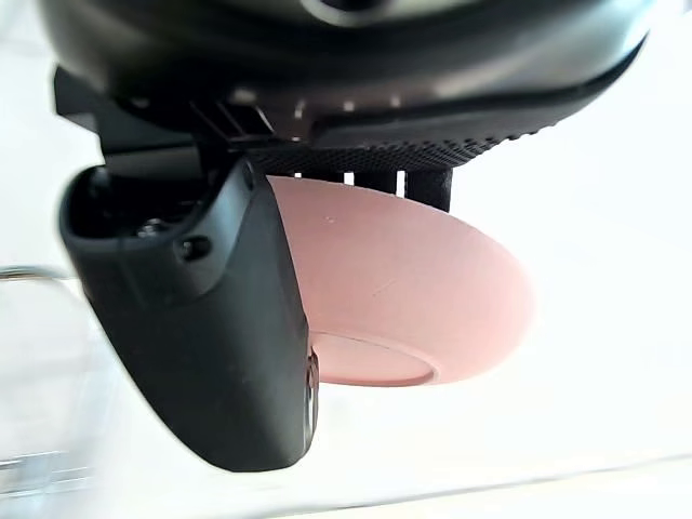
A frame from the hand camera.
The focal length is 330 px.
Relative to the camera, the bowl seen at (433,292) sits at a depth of 0.087 m.
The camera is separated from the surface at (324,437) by 0.431 m.
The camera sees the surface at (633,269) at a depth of 0.536 m.
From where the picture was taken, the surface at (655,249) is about 0.552 m away.
